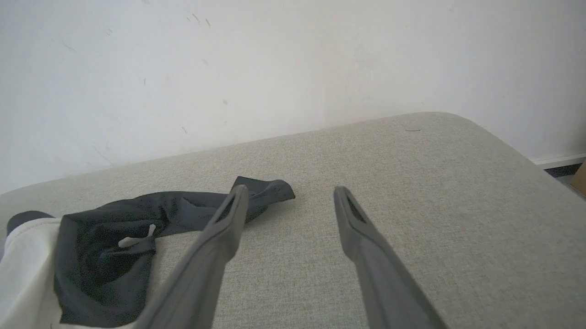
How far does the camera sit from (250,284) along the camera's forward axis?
0.621 feet

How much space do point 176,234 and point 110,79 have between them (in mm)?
421

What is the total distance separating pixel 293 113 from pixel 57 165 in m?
0.69

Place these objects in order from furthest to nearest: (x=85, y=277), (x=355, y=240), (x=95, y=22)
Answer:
(x=95, y=22) → (x=85, y=277) → (x=355, y=240)

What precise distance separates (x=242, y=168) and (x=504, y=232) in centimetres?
29.8

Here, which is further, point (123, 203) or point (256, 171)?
point (256, 171)

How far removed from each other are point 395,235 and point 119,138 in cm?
64.9

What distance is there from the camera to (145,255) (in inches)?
8.72

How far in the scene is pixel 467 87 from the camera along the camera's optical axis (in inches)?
18.37

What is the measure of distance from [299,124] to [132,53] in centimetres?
36.8

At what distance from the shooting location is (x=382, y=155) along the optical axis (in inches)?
11.92

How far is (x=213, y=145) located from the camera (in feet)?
1.88

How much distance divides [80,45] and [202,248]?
57.3cm

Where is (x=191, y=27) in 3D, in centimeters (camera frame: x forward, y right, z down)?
(40.4, -18.0, -24.7)

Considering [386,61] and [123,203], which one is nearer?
[123,203]

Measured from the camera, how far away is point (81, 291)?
17.3 centimetres

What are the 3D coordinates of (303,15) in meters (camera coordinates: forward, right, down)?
(0.391, 0.023, -0.259)

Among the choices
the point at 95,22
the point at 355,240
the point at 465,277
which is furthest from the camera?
the point at 95,22

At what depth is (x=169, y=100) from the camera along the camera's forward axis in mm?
496

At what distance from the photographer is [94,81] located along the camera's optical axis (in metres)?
0.47

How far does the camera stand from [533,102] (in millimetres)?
478

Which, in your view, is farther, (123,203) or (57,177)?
(57,177)

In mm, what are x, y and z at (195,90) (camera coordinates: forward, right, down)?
(483, -204, -157)
